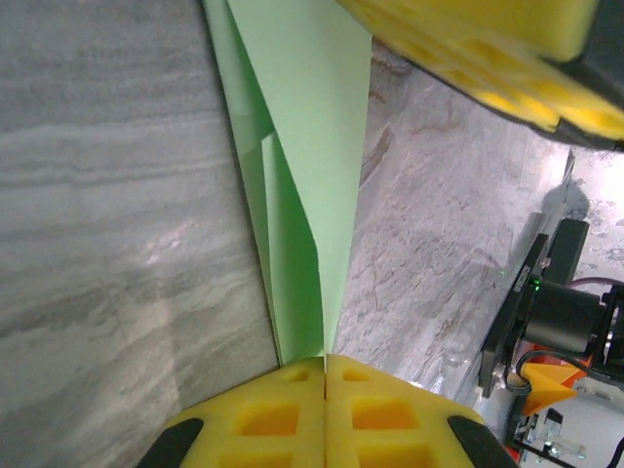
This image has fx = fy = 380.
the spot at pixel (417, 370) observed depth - 6.9 inches
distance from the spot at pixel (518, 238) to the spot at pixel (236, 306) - 12.0 inches
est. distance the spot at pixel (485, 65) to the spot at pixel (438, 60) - 0.6 inches
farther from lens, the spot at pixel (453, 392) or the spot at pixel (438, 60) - the spot at pixel (453, 392)
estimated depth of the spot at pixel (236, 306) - 2.8 inches
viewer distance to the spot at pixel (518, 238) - 12.5 inches
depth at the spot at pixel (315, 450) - 2.2 inches
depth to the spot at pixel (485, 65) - 2.5 inches
